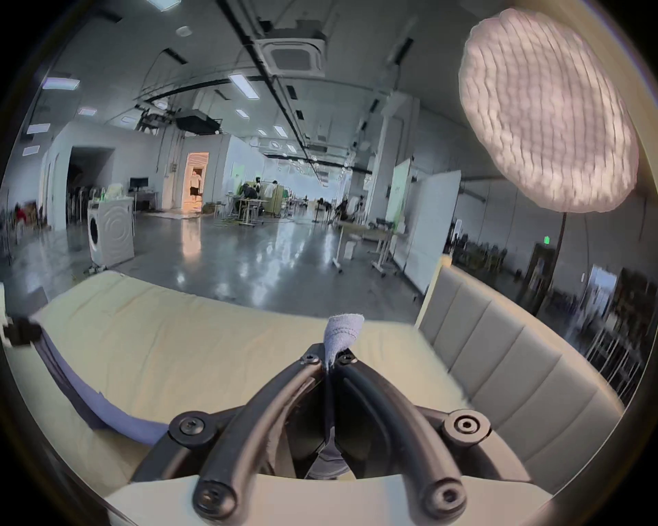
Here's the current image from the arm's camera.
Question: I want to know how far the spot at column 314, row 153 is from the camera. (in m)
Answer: About 7.09 m

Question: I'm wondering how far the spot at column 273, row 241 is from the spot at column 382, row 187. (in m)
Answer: About 3.58 m

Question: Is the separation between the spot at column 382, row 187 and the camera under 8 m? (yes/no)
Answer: Yes

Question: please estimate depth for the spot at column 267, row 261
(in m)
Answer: About 2.87 m

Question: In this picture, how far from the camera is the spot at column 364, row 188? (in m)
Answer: About 6.92 m

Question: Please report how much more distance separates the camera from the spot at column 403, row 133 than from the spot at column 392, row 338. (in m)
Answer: About 4.07 m

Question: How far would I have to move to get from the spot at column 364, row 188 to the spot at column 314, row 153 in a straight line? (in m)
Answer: About 2.54 m

